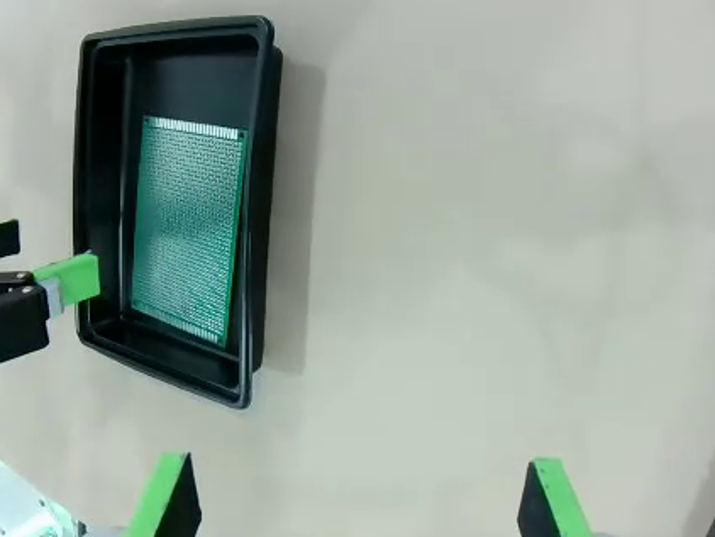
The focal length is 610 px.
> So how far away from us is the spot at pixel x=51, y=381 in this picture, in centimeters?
It's about 44.1 centimeters away.
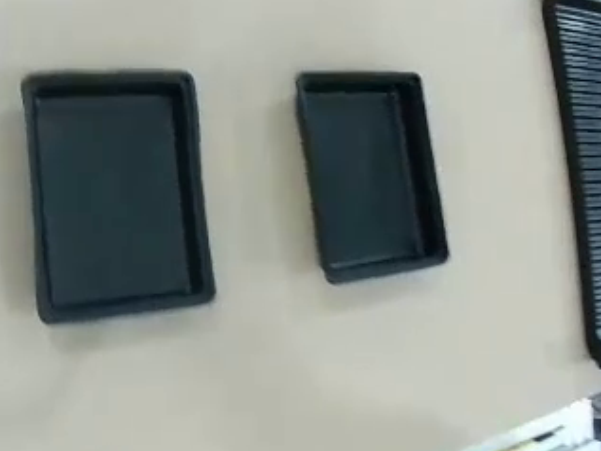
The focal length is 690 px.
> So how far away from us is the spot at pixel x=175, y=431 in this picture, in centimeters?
It's about 54.0 centimeters away.
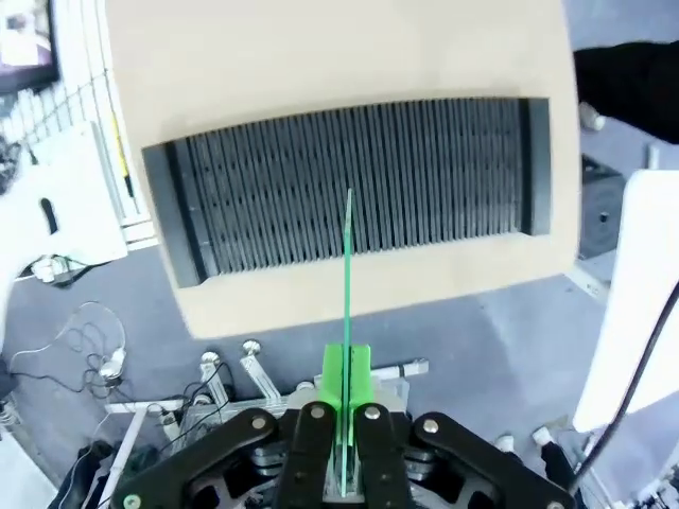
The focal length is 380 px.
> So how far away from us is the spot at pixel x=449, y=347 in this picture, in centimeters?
It's about 165.8 centimeters away.
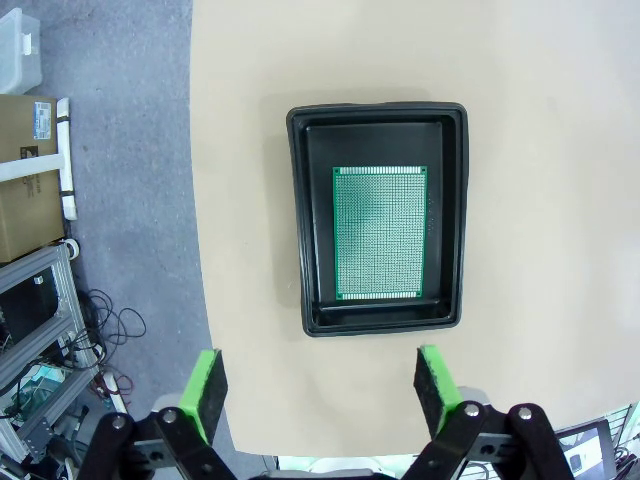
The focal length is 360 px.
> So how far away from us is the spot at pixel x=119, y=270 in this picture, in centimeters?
It's about 128.2 centimeters away.
